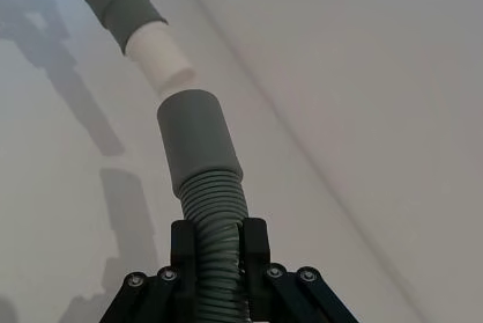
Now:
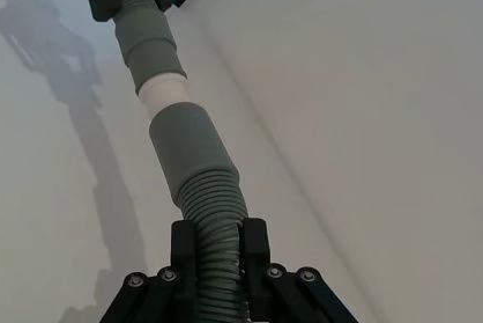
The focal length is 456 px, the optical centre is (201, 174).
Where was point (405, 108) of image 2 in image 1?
[397, 43]
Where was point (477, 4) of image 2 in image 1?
out of view
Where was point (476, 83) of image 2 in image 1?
[470, 11]
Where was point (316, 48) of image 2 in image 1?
out of view
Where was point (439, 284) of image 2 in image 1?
[439, 218]
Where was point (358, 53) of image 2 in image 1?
out of view
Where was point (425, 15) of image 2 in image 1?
out of view
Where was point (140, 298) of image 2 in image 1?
on the gripper
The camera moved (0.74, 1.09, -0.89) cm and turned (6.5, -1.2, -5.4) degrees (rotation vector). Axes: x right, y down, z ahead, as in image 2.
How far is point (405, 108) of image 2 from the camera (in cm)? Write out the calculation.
Same point in image 1: (397, 43)
Lens distortion: small
With the camera's turn undone = (397, 43) rotated by (-6.5, 1.2, 5.4) degrees = (413, 115)
Parallax in x = 413 - 405 = 8 px, too small to triangulate
Depth ≈ 62.5 cm
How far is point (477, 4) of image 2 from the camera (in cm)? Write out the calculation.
Same point in image 1: out of view, so can't triangulate
Depth ≈ 58.7 cm
